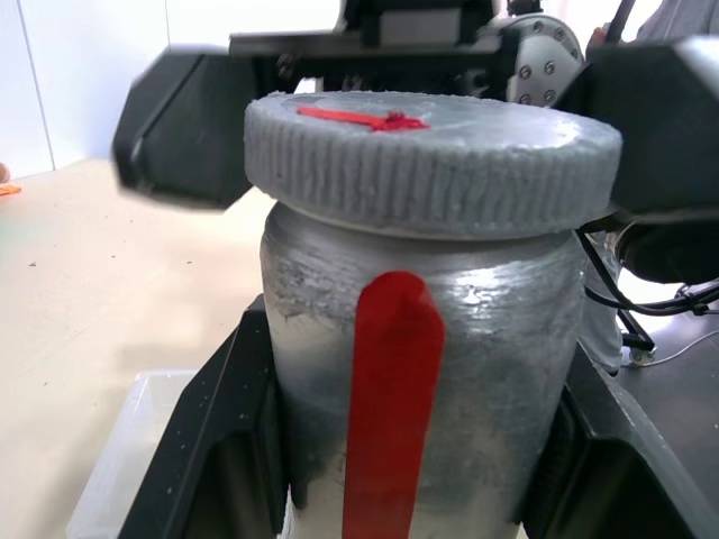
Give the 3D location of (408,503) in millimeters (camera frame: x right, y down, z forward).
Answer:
(7, 32, 61)

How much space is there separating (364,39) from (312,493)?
0.095m

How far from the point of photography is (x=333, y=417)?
60mm

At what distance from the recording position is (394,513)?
62mm

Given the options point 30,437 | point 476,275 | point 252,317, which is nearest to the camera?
point 476,275

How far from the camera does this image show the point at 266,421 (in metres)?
0.062

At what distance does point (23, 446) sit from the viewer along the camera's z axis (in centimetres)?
24.6

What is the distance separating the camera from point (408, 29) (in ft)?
0.335

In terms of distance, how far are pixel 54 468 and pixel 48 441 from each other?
0.022m

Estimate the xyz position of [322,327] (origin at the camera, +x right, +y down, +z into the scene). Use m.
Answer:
(-0.004, 0.007, 0.057)

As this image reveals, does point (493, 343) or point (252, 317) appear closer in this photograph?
point (493, 343)

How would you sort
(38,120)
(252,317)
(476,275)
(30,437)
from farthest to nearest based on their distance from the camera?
(38,120) > (30,437) > (252,317) > (476,275)

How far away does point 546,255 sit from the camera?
56 millimetres

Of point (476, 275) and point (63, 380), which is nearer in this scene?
point (476, 275)

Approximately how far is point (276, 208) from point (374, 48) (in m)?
0.062

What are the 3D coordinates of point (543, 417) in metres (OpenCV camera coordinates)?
(0.025, 0.020, 0.060)

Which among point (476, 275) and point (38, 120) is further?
point (38, 120)

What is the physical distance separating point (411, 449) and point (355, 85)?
0.088m

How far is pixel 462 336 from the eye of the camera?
54mm

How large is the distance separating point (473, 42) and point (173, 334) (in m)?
0.319

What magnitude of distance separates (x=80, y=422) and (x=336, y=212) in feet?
0.931

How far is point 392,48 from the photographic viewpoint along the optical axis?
0.337ft

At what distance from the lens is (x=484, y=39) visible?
0.103 meters
